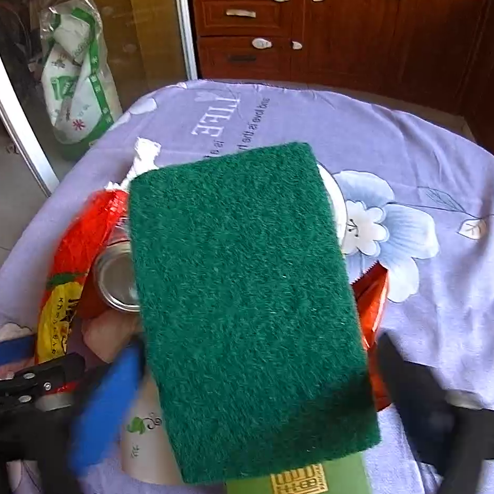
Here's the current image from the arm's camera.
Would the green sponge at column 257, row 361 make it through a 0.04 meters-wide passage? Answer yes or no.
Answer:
No.
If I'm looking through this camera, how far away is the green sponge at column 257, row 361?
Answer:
Roughly 9.5 centimeters.
